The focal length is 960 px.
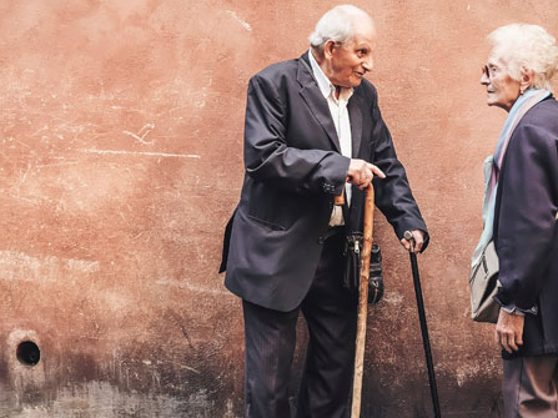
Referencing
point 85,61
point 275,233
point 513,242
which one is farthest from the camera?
point 85,61

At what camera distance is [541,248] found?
9.34 feet

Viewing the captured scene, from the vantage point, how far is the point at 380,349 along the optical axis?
4117mm

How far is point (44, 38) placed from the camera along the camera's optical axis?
162 inches

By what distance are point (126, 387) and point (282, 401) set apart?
92 centimetres

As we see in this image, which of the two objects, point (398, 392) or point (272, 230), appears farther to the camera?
point (398, 392)

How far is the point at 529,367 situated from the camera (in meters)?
3.03

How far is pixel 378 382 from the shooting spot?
163 inches

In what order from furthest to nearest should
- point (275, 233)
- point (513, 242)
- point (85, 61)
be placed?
point (85, 61) → point (275, 233) → point (513, 242)

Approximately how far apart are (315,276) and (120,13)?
143cm

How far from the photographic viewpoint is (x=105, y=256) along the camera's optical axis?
4.15 meters

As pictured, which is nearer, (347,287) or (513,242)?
(513,242)

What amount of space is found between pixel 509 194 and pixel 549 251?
208 mm

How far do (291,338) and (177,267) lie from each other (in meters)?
0.77

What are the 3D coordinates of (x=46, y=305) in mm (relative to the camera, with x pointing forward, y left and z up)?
(4187, 1005, -416)

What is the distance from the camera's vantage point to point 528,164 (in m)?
2.85

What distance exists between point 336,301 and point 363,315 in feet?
0.72

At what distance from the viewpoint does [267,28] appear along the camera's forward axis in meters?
4.01

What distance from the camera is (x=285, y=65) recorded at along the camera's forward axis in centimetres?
352

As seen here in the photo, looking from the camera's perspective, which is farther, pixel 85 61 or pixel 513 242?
pixel 85 61

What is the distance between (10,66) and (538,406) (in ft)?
8.42

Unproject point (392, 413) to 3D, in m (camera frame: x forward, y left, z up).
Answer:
(4.14, -0.49, -0.88)

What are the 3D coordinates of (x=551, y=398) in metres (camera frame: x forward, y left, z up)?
(3.05, -0.86, -0.60)
